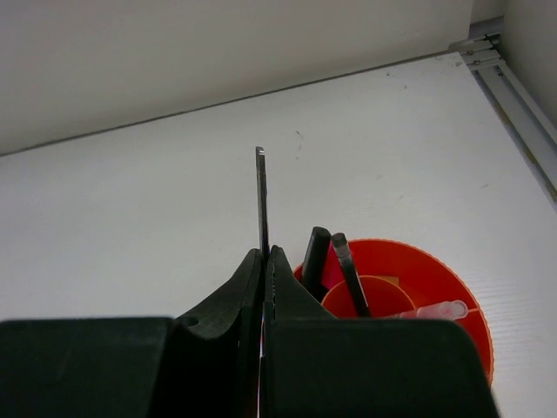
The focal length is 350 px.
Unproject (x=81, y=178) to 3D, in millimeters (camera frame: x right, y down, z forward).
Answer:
(-345, -58, 592)

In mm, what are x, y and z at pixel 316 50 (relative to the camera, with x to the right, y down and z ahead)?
(58, -259, 553)

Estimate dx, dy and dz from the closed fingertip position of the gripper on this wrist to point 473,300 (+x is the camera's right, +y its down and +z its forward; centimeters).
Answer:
(13.5, 4.0, 7.9)

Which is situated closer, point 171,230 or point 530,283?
point 530,283

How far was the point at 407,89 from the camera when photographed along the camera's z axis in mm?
512

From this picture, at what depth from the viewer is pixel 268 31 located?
0.529 m

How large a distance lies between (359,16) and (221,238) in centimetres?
38.6

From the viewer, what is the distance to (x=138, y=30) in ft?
1.727

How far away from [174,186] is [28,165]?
0.368 m

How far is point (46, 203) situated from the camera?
0.574m

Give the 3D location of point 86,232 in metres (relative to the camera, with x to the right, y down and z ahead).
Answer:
(-0.287, 0.031, 0.507)

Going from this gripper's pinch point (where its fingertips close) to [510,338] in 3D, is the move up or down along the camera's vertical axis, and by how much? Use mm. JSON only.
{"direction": "down", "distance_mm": 89}

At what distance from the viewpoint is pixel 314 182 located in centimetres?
45.1

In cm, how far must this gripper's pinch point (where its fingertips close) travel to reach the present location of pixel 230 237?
29.0

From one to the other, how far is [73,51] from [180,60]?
0.568ft

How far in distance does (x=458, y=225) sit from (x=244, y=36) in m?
0.416

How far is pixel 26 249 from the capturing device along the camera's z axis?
1.695 feet

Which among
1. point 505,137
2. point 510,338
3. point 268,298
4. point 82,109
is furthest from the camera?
point 82,109

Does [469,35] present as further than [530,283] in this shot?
Yes

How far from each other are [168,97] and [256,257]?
1.887 ft

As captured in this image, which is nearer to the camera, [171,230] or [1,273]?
[171,230]

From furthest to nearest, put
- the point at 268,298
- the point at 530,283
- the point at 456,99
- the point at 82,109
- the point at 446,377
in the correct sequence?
1. the point at 82,109
2. the point at 456,99
3. the point at 530,283
4. the point at 268,298
5. the point at 446,377

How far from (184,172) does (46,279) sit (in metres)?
0.240

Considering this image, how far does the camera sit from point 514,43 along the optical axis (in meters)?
0.512

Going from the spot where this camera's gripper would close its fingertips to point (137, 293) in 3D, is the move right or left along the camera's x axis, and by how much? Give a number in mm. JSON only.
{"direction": "left", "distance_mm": 168}

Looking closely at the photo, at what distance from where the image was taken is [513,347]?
28.7 centimetres

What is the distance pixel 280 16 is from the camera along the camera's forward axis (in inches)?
20.10
